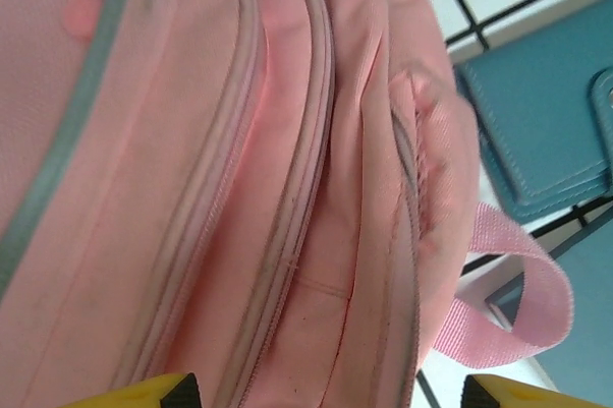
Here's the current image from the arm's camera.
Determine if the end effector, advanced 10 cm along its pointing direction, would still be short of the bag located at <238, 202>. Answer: Nope
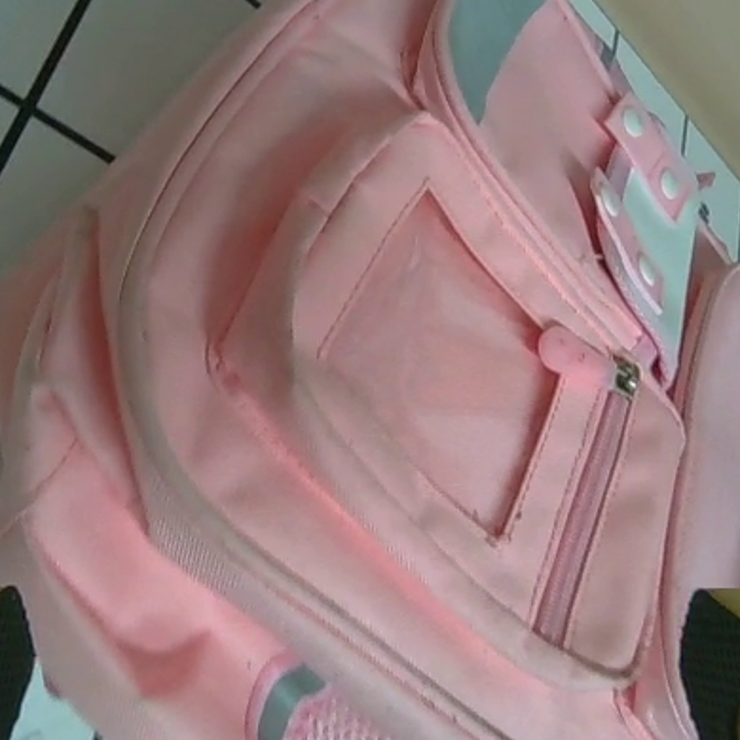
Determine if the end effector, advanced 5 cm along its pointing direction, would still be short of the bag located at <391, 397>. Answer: Yep
